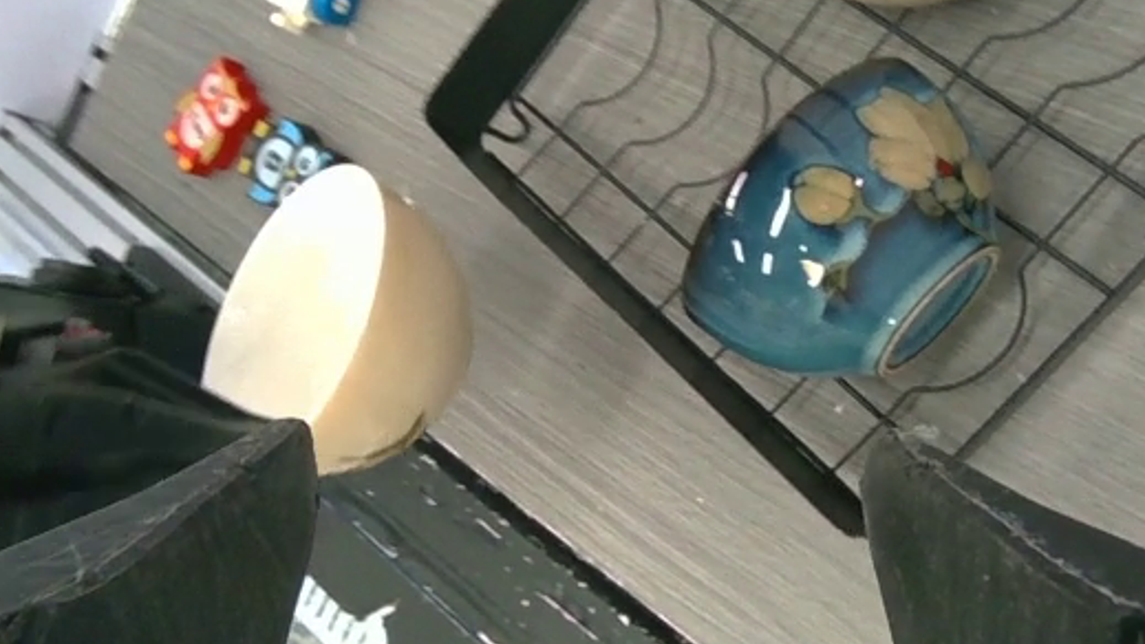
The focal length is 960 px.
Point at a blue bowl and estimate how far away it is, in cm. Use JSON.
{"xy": [841, 254], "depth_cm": 30.0}
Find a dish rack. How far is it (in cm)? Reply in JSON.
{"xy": [1135, 62], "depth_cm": 37.1}
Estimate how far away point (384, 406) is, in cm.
31.6
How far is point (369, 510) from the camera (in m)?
0.534
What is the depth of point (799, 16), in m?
0.442
